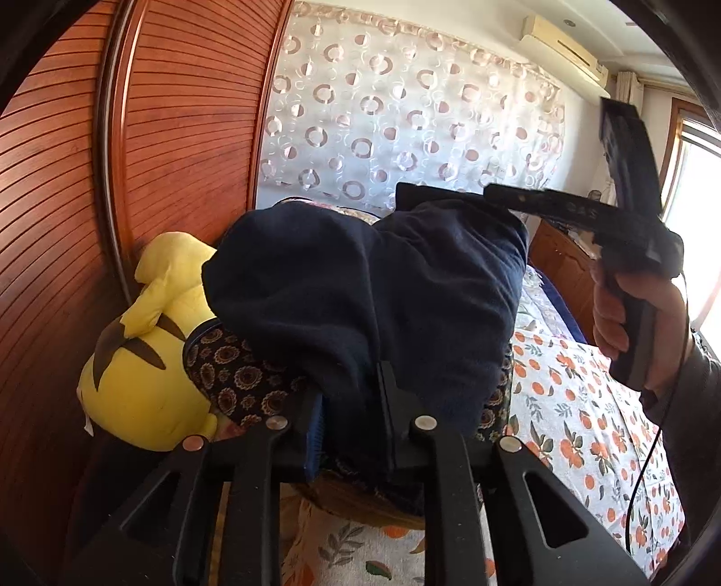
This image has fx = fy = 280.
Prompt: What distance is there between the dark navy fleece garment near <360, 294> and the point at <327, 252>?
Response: Roughly 1.2 in.

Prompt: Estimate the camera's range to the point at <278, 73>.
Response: The camera is 52.7 in from the point at <278, 73>.

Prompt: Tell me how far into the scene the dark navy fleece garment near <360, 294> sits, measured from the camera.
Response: 5.0 in from the camera.

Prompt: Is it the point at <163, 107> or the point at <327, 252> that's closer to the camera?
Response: The nearer one is the point at <327, 252>.

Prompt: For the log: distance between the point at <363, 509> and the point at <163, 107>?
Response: I'd say 27.2 in.

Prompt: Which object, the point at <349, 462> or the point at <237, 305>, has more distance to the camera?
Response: The point at <237, 305> is the farther one.

